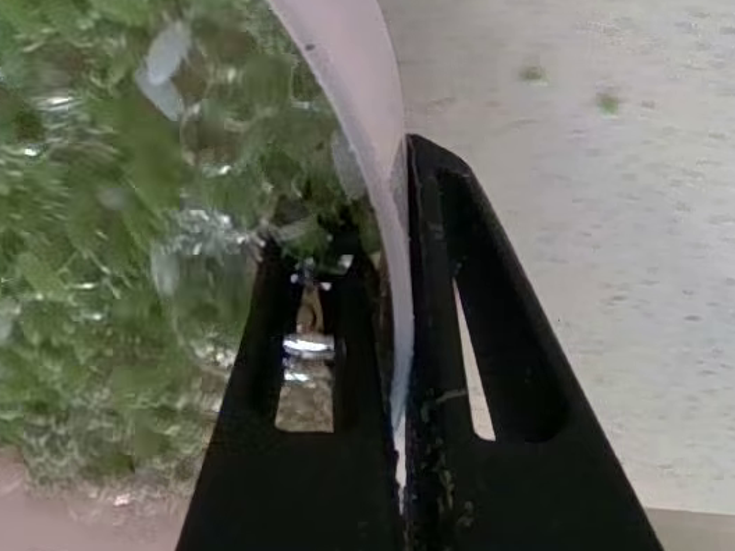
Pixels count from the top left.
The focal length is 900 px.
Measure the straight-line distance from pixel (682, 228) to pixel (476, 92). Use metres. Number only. 0.104
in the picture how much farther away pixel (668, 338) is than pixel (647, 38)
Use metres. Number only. 0.064
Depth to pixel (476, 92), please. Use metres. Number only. 0.389
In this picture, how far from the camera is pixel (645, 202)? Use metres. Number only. 0.389
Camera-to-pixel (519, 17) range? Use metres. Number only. 0.365
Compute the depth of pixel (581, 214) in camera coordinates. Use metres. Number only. 0.402
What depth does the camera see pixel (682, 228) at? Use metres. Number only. 0.390
